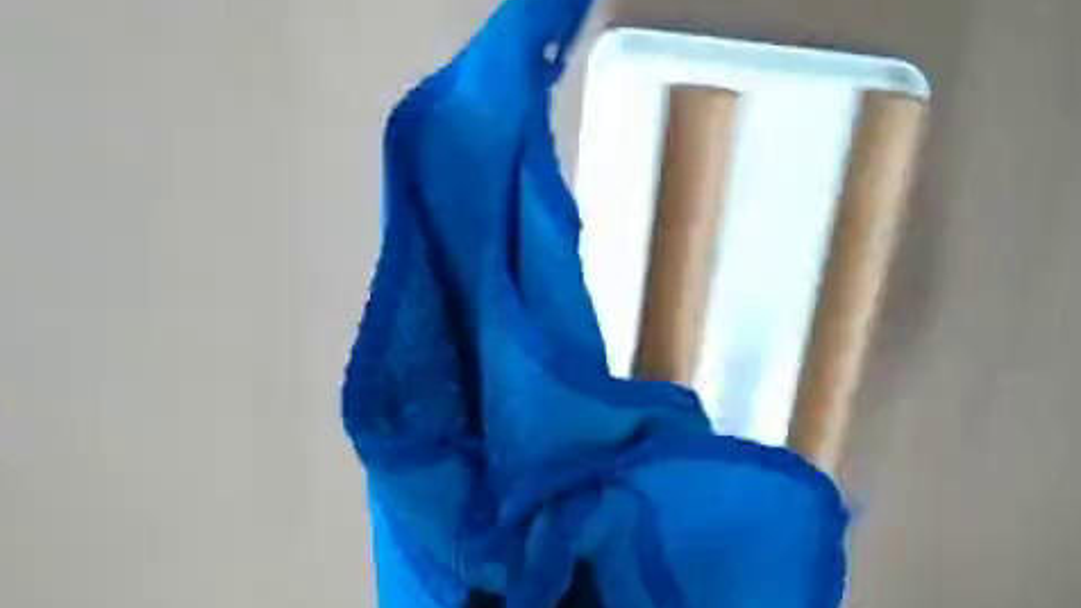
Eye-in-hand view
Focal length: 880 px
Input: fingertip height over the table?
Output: 17.6 centimetres
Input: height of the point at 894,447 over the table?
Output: 0.0 centimetres
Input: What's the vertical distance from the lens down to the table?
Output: 30.1 centimetres
